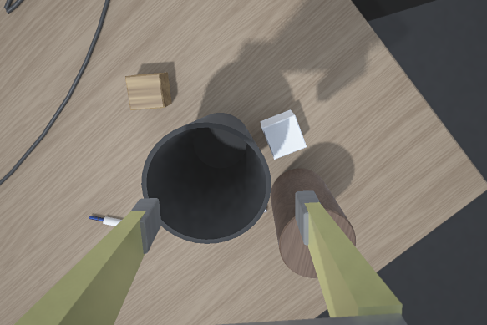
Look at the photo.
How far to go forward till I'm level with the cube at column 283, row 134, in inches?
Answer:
I'd say 4.1 inches.
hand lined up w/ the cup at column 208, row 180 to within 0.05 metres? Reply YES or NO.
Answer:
YES
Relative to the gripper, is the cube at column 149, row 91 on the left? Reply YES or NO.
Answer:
YES
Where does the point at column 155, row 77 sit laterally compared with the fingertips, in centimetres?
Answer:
Best guess: 6.1 centimetres left.
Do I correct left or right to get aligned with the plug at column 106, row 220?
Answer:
Left for the plug at column 106, row 220.
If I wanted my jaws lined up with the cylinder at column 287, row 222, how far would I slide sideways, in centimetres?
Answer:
3.8 centimetres right, approximately.
